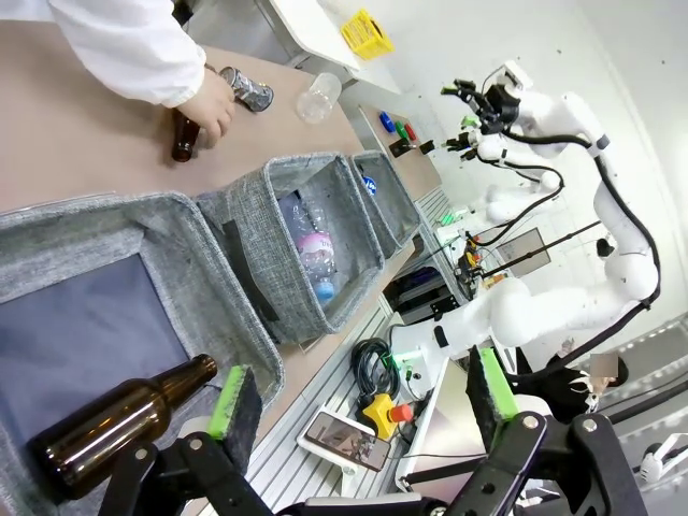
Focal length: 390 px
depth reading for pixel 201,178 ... 494 mm.
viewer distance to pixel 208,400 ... 364 mm.
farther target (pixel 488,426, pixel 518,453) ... Pixel 488,426.
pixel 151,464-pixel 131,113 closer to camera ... Pixel 151,464.
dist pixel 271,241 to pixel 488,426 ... 348 mm.
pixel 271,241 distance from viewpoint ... 424 mm.
